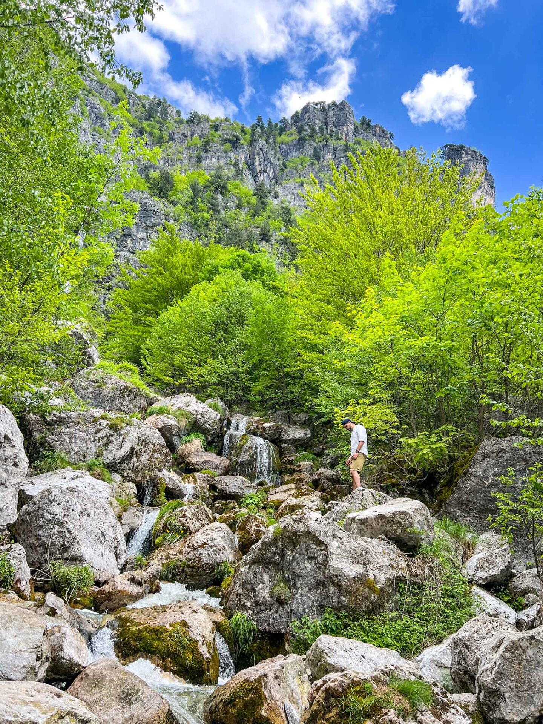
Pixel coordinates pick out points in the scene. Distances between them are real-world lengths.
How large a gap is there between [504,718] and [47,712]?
11.0 feet

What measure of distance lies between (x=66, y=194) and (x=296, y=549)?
9.76 meters

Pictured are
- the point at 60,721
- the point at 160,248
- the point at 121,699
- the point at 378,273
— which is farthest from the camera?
the point at 160,248

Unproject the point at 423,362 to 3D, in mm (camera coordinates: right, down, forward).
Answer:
(3697, 5, 9102)

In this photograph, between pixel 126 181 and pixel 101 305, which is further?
pixel 101 305

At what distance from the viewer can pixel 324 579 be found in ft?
17.1

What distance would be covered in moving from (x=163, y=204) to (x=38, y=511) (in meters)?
47.6

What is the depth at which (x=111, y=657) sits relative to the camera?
4.52m

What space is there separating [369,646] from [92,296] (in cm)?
1465

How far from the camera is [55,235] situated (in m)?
6.65

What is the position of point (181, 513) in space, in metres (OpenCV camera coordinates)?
(-1.99, 3.36, 8.31)

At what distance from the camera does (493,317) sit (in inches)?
281

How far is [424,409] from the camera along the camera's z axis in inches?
407

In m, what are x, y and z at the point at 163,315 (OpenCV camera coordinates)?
(-6.00, -2.59, 20.81)

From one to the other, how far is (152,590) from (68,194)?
10.9 meters

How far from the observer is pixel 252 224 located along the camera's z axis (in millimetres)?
50812

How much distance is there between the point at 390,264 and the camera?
37.8 ft

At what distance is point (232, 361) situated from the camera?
18125mm

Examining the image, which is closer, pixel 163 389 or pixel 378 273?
pixel 378 273

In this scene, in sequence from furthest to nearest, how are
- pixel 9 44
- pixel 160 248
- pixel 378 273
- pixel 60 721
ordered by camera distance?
pixel 160 248 > pixel 378 273 > pixel 9 44 > pixel 60 721

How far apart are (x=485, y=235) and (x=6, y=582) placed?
34.8ft

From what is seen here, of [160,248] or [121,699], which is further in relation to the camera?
[160,248]

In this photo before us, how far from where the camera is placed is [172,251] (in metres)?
27.5
